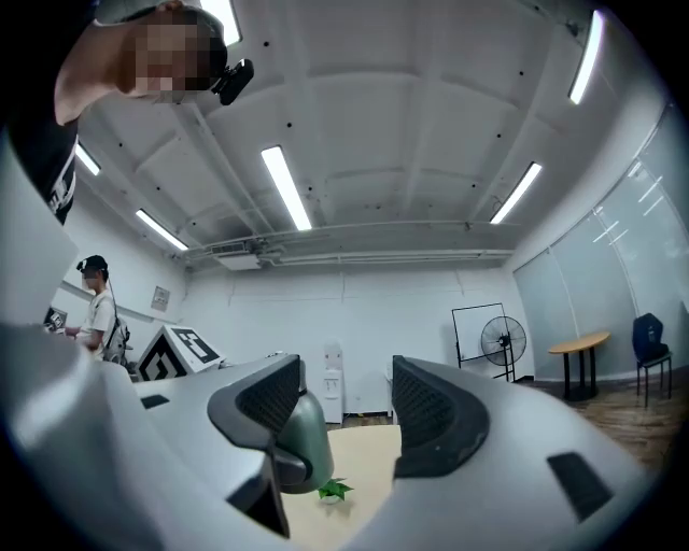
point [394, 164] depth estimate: 217 centimetres
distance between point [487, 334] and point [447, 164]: 288 centimetres
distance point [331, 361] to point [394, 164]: 329 centimetres
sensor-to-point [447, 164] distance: 207 centimetres
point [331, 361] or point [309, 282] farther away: Point [309, 282]
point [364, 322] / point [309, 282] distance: 132 centimetres
